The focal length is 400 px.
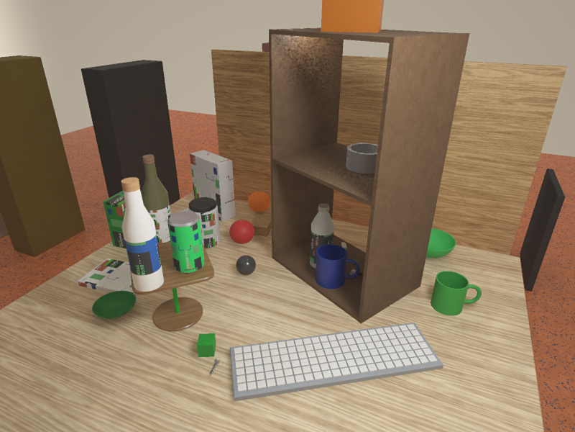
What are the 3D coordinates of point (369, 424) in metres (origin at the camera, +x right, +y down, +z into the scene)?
(0.148, 0.377, 0.724)

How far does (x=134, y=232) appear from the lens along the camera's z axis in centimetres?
75.1

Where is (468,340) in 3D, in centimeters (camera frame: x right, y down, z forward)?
(41.2, 28.3, 91.1)

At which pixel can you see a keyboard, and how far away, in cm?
(329, 360), 83.5 cm

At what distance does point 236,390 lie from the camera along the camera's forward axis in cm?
77.1

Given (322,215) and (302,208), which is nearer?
(322,215)

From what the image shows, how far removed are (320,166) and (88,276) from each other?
0.70 metres

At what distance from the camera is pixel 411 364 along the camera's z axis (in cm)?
82.6

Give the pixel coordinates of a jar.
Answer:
[207,219]

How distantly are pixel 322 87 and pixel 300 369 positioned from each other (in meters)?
0.71

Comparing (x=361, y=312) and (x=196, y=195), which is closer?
(x=361, y=312)

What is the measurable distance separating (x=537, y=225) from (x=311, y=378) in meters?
2.22

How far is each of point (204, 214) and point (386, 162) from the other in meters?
0.61

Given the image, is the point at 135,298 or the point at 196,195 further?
the point at 196,195

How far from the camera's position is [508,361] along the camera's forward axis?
85.7 centimetres

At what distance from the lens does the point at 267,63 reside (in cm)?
152.8

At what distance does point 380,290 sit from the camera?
957 mm

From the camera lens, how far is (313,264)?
1145 mm

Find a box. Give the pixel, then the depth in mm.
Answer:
(214, 181), 1360 mm

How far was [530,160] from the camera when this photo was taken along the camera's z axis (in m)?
1.30
